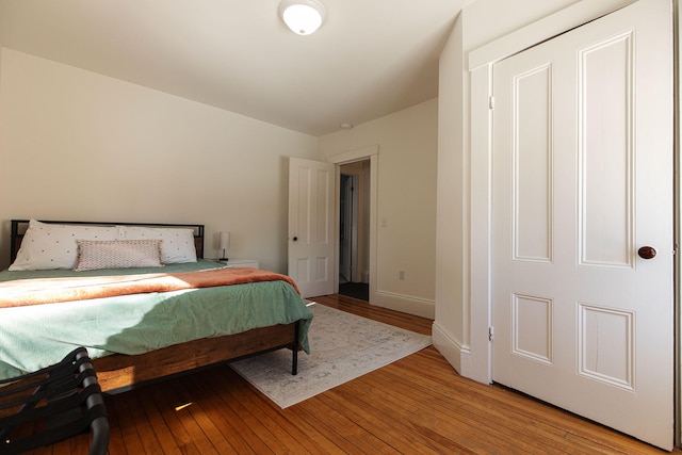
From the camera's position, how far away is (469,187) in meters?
2.06

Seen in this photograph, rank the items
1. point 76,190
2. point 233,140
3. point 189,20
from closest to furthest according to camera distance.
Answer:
point 189,20
point 76,190
point 233,140

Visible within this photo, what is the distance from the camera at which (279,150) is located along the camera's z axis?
175 inches

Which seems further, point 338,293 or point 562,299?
point 338,293

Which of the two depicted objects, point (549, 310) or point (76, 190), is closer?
point (549, 310)

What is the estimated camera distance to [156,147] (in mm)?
3340

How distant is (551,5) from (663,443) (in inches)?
92.2

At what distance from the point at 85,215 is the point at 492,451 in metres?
3.79

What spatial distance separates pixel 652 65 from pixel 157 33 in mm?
3199

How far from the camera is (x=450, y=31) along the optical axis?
2303mm

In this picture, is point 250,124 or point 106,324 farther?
point 250,124

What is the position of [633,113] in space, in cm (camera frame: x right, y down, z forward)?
(145, -57, 145)

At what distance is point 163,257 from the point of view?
2.87 metres

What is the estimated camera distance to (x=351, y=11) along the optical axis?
81.8 inches

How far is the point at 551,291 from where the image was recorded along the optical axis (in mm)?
1691

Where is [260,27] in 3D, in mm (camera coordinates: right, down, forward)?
(-618, -1539, 2246)

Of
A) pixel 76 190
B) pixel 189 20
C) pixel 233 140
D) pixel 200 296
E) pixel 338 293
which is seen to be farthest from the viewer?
pixel 338 293

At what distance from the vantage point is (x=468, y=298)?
205 centimetres

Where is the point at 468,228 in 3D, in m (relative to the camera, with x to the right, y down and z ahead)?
(0.90, 0.01, 2.06)

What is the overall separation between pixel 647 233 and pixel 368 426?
1672 mm

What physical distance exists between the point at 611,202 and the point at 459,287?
993 mm

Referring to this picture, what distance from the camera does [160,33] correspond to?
2332 millimetres

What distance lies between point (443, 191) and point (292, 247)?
2.43 m
